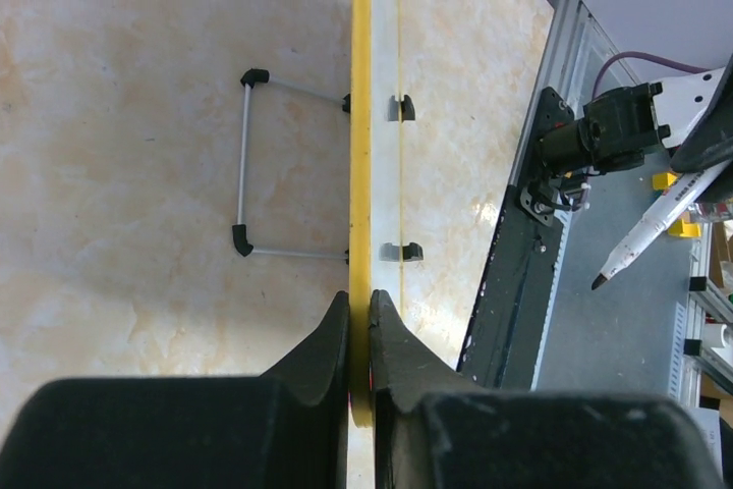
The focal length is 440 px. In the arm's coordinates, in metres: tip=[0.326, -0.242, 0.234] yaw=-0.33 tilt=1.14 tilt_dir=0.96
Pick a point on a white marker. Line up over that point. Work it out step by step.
White marker: pixel (671, 204)
Going straight down, the gripper lands at: (211, 315)
Offset right in the picture ≈ 0.108 m
Offset up in the picture ≈ 0.039 m
Picture right, in the arm's axes = (cos(yaw), sin(yaw)) = (cos(-0.33), sin(-0.33)) = (0.946, -0.324)
Picture up, in the arm's axes = (-sin(yaw), cos(yaw)) = (0.324, 0.946)
Move = offset right × picture right + offset up × picture up = 0.108 × (0.946, -0.324) + 0.039 × (0.324, 0.946) = (0.115, 0.002) m
Goal = tip + move = (0.326, -0.242) + (0.115, 0.002) = (0.441, -0.240) m
Distance to move = √(0.115² + 0.002²) = 0.115 m
Lined up already (within 0.02 m)? 0.115 ≥ 0.02, so no
